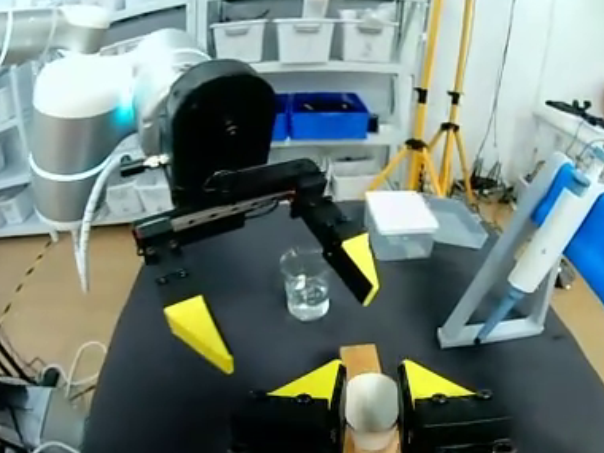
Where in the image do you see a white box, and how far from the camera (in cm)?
(407, 223), 53.2 cm

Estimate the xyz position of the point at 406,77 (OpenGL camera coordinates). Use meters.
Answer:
(0.646, 1.005, -1.996)

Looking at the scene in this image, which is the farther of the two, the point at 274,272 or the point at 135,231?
the point at 274,272

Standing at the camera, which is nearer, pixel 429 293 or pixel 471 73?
pixel 429 293

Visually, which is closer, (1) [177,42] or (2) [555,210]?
(2) [555,210]

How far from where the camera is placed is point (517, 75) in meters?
2.01

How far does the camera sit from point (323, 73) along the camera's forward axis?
2112 millimetres

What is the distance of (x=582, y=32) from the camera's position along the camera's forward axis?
1.71 meters

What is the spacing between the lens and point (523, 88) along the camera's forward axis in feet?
6.77

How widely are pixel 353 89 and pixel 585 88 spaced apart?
2.12 meters

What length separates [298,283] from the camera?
1.371 feet

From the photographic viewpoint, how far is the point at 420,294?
0.48 meters

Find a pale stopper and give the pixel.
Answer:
(371, 407)

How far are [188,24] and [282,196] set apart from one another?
169.0 centimetres

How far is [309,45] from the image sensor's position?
1.48m

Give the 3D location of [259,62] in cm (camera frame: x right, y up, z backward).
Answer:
(-25.4, 84.7, -160.4)

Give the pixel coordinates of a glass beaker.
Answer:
(305, 282)

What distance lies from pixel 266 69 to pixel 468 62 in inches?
57.17

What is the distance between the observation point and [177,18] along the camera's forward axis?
1.72 metres

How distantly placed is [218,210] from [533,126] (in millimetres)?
2932
